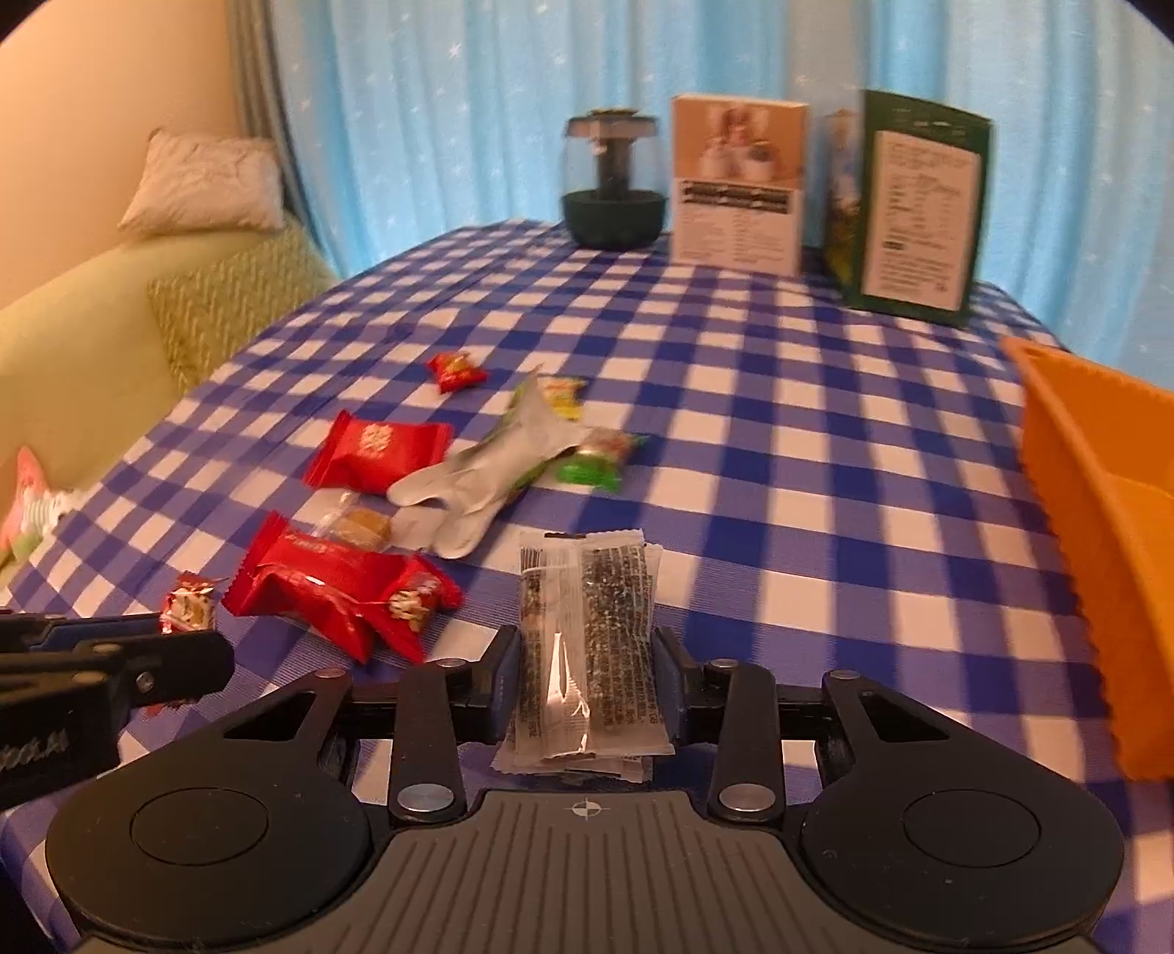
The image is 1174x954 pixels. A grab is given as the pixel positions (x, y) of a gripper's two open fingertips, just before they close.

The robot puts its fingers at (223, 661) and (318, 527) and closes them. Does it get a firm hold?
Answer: Yes

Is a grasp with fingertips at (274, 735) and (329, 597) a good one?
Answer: No

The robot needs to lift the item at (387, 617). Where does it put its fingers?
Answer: [[292, 662], [360, 545]]

